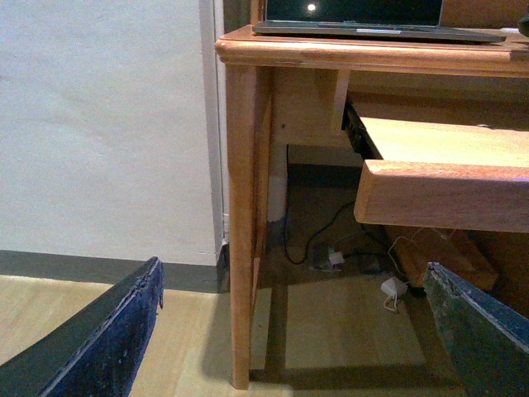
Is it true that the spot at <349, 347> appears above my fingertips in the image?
No

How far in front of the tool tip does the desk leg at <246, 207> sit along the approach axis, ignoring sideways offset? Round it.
About 35cm

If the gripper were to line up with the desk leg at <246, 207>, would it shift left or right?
Left

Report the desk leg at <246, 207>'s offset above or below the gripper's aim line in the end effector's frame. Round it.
Down by 19cm

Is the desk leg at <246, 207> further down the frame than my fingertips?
No

